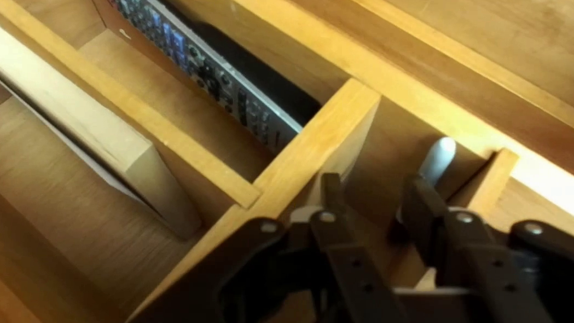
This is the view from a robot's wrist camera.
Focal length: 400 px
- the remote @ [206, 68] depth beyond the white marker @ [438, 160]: 5.9 centimeters
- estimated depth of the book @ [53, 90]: 21.4 centimeters
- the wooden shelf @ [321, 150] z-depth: 17.9 centimeters
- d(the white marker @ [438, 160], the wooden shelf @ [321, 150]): 5.5 centimeters
